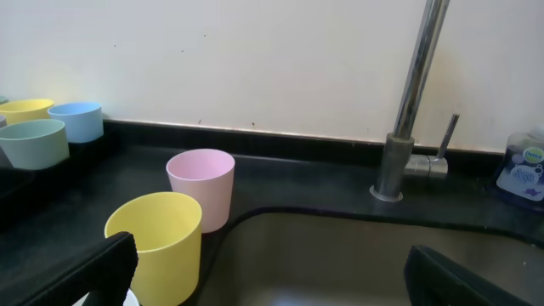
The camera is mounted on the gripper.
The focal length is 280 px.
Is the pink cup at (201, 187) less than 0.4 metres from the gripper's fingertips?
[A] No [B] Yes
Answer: [B]
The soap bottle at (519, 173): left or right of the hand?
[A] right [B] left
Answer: [A]
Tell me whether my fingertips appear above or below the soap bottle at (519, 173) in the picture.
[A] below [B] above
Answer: [A]
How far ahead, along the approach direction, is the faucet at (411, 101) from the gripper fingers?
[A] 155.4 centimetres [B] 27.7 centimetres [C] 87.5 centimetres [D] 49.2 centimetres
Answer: [B]
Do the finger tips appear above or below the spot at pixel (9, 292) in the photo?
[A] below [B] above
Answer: [B]
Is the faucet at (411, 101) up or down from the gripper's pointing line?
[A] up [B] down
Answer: [B]
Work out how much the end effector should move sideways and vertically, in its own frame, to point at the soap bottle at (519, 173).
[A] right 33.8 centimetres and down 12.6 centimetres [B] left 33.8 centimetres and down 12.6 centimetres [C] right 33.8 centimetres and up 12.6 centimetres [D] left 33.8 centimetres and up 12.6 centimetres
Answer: [A]
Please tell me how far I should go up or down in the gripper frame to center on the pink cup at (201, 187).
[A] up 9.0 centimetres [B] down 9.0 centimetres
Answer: [B]
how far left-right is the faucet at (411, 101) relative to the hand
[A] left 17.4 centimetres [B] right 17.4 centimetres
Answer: [B]
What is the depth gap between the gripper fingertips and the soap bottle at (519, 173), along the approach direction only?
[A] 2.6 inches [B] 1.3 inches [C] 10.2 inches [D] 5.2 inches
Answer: [C]
